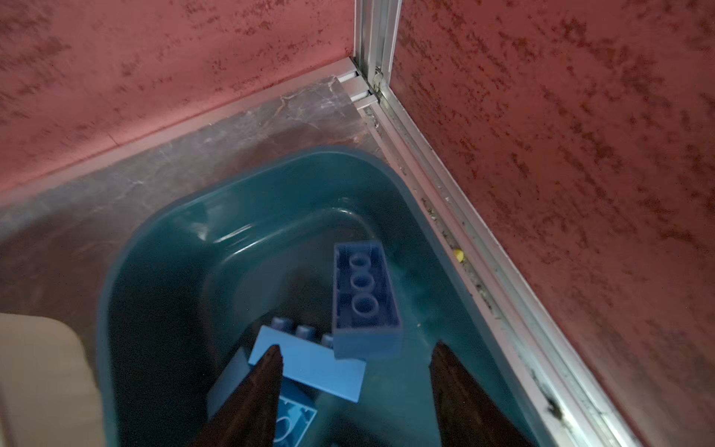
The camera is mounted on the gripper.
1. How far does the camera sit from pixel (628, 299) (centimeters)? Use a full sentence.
Pixel (628, 299) sits 16.1 cm from the camera.
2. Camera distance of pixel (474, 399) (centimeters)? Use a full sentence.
Seen from the camera, pixel (474, 399) lies at a depth of 6.8 cm.
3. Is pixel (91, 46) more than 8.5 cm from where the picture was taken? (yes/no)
yes
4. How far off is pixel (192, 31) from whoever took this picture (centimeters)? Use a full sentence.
Pixel (192, 31) sits 20.2 cm from the camera.
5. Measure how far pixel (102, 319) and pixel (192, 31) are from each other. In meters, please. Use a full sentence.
The actual distance between pixel (102, 319) and pixel (192, 31) is close to 0.205 m.
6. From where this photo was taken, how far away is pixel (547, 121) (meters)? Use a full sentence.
The distance from the camera to pixel (547, 121) is 0.162 m.
